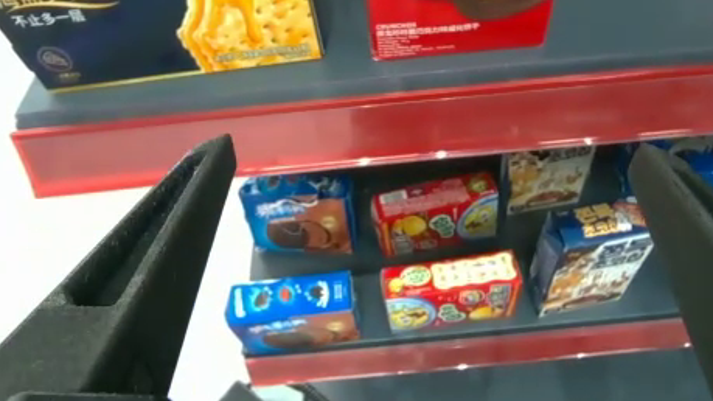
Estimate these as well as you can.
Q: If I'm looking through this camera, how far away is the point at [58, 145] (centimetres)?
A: 29.1 cm.
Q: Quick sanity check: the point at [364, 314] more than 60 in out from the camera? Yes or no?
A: No.
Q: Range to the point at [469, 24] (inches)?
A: 10.2 in.
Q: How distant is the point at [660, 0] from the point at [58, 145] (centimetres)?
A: 35.9 cm.
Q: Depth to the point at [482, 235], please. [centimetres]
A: 63.4 cm.
